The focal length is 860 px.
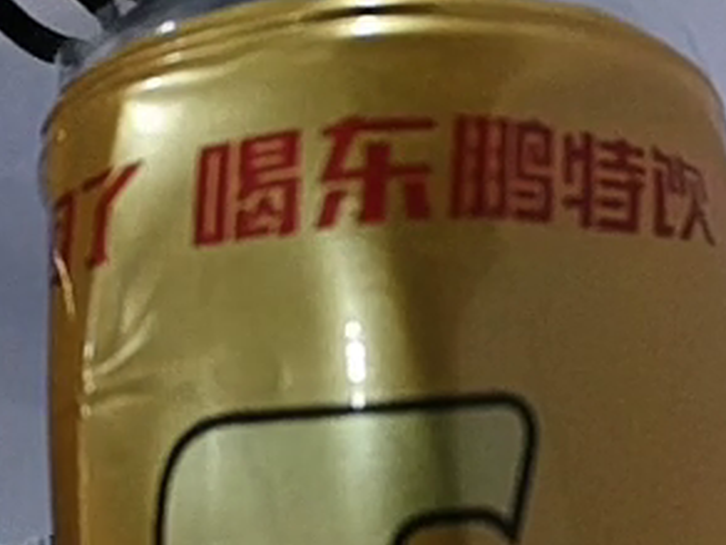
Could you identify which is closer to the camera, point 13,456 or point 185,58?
point 185,58

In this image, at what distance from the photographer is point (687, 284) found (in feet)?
0.200

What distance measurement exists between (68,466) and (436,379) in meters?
0.030

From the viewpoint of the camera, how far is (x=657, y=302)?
59 millimetres

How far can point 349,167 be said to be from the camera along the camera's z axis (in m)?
0.059

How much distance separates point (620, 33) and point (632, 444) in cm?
3.2

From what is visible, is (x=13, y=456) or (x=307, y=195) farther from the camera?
(x=13, y=456)

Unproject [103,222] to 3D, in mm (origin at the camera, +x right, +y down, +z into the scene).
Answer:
(-20, -4, 65)

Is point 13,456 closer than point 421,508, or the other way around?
point 421,508

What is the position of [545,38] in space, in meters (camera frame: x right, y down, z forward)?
(0.013, -0.018, 0.061)

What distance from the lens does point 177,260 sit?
6.1cm

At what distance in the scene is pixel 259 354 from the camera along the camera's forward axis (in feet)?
0.187

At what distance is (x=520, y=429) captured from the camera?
0.178ft

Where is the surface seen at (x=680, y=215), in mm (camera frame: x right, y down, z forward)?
(24, -5, 62)

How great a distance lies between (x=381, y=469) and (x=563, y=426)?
0.012 meters

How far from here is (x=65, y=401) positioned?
0.065 metres

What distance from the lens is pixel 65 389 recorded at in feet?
0.213

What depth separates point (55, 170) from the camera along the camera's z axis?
7.2 cm

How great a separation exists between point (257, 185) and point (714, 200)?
3.6cm

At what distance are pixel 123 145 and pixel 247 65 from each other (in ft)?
0.039
